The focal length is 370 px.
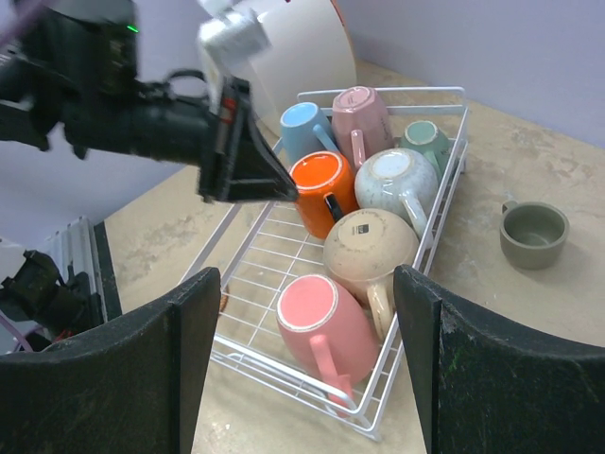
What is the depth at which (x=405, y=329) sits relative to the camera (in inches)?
5.19

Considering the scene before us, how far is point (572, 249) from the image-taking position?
425mm

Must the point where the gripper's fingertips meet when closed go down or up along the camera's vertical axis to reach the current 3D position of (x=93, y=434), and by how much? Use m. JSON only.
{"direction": "down", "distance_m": 0.021}

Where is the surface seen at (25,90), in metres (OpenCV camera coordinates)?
(-0.199, -0.099, 0.257)

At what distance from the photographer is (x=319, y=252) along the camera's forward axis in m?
0.550

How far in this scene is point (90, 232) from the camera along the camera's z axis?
805 millimetres

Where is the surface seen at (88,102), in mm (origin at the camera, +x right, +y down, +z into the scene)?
(-154, -90, 256)

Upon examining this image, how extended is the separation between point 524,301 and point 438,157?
195mm

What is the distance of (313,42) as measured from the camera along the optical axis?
599 mm

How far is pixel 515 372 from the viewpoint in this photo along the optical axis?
62mm

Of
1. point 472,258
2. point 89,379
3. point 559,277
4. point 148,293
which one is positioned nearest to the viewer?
point 89,379

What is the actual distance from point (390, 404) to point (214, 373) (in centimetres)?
22.9

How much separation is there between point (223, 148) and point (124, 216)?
612 millimetres

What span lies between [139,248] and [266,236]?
27.4cm

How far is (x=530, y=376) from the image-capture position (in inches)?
2.25

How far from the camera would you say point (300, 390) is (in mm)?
427

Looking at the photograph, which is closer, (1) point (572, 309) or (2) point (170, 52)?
(1) point (572, 309)

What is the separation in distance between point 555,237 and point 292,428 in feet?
1.181

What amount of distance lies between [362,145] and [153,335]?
0.437m

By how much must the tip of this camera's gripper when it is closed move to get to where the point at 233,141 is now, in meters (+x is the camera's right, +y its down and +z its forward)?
(-0.058, -0.087, 0.142)

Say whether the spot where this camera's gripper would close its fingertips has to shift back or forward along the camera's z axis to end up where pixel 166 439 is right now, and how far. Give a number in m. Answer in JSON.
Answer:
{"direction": "back", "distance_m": 0.056}

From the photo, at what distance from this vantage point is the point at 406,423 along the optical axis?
369 mm

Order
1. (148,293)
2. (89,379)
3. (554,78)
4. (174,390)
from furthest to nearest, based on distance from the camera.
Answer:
(148,293) > (554,78) > (174,390) > (89,379)

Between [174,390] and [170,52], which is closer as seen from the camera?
[174,390]

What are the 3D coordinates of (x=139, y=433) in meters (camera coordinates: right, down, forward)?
(-0.037, 0.044, 0.079)

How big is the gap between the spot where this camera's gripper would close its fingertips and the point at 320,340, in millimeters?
167

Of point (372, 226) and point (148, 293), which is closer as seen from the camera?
point (372, 226)
